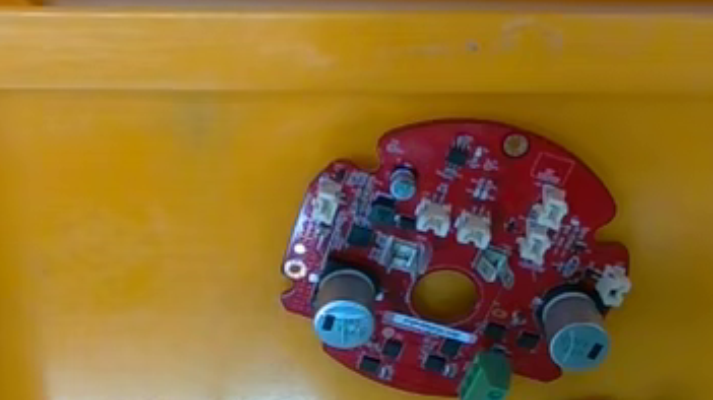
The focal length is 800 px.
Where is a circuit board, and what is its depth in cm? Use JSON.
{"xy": [516, 216], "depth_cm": 20.9}
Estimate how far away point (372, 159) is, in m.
0.21
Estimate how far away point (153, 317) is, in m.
0.23
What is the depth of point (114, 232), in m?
0.22
